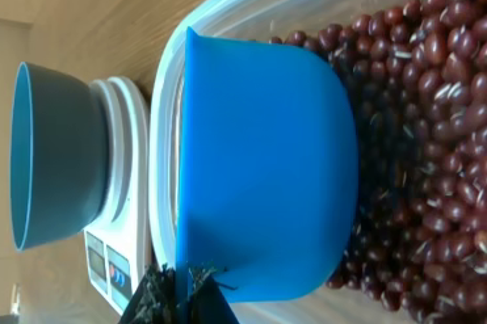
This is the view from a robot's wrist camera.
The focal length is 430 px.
- the small blue scoop len (inches): 2.8
